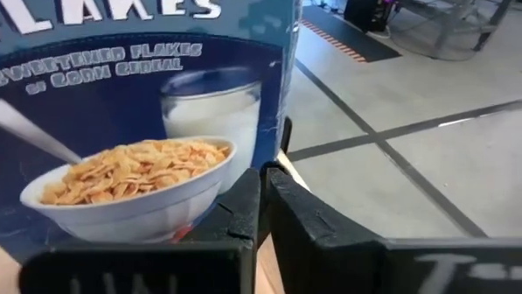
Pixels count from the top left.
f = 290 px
Q: Shift needed to aim at the blue cereal box at [128, 101], excluding any forward motion? A rough figure will do.
A: 0.07 meters to the left, 0.02 meters up
Q: Distance the end effector must still advance to come level with the blue cereal box at [128, 101]? A rough figure will do.
A: ~0.06 meters
